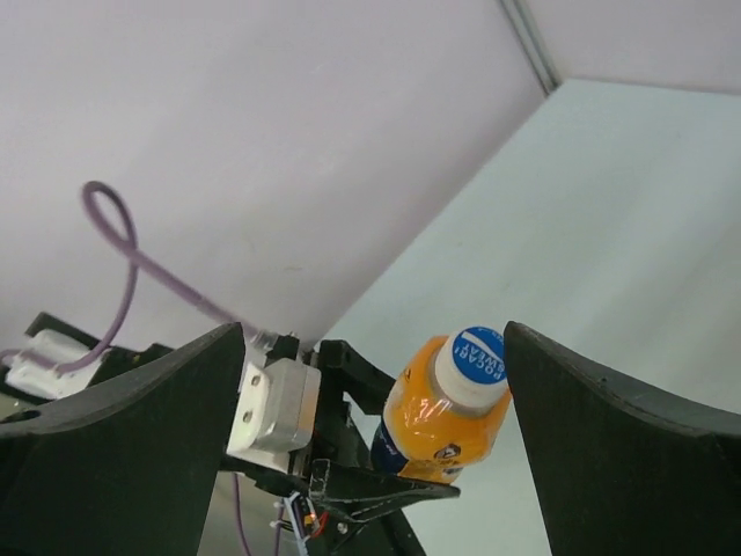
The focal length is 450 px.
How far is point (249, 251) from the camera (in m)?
0.804
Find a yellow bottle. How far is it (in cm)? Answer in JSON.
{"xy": [448, 400], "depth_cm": 19.1}
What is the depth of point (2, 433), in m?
0.063
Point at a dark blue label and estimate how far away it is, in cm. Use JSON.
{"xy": [479, 344], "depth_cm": 18.7}
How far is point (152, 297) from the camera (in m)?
0.770
